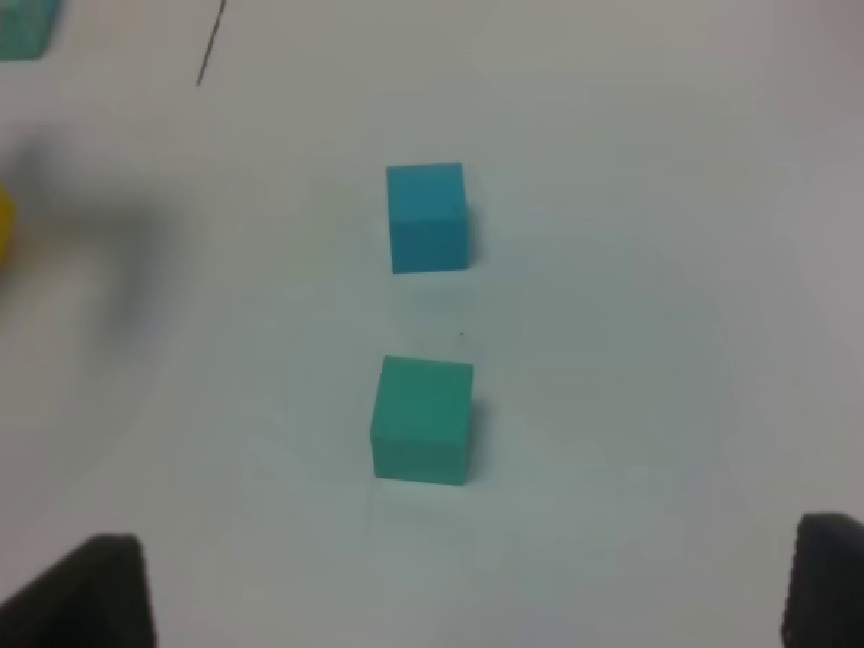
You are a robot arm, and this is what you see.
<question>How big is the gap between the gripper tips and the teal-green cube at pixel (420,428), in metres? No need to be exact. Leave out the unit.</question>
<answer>0.24</answer>
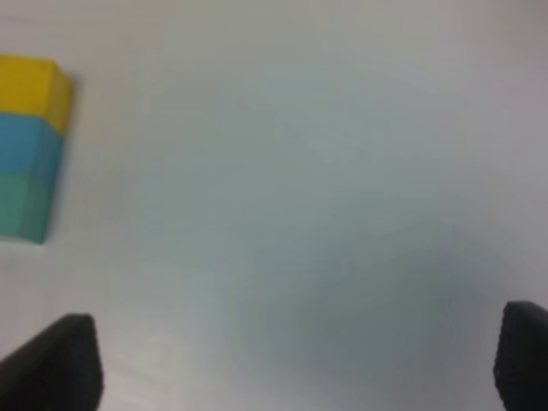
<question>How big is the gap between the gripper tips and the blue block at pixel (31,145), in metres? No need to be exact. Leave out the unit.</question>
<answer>0.29</answer>
